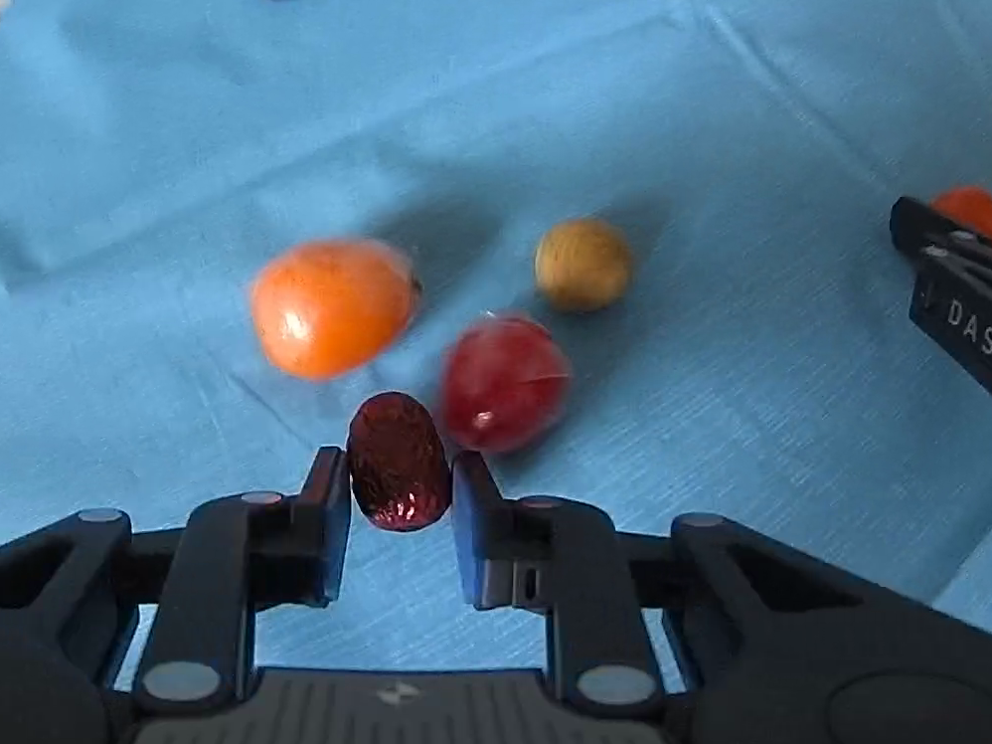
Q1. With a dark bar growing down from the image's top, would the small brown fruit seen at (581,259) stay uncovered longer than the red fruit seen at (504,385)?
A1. no

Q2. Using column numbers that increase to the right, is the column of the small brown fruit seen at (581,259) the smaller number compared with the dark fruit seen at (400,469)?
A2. no

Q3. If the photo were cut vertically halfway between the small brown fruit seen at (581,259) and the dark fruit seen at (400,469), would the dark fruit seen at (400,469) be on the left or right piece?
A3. left

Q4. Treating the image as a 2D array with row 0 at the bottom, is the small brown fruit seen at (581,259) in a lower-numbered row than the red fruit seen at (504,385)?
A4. no

